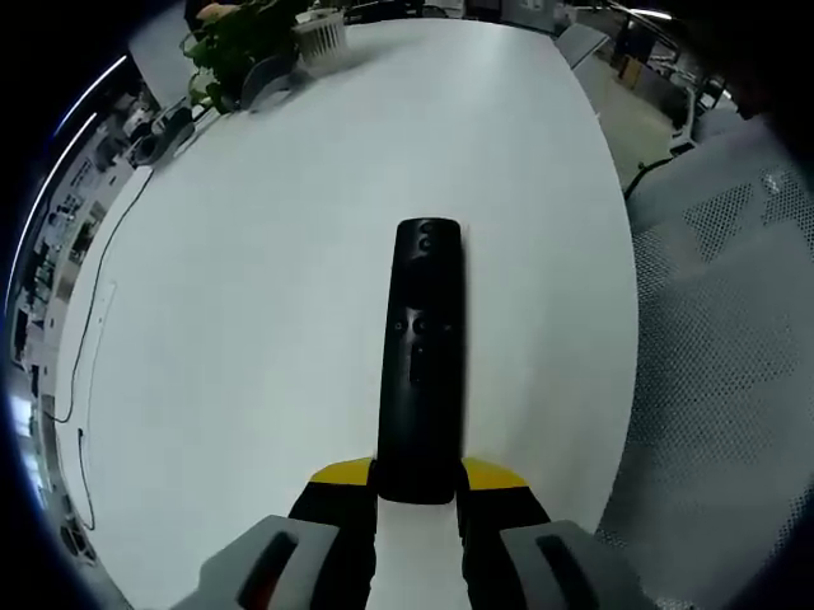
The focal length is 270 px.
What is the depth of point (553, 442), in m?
0.121
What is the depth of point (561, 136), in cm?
19.6
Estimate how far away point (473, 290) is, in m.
0.148
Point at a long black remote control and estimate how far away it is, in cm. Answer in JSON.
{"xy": [416, 470], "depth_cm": 10.3}
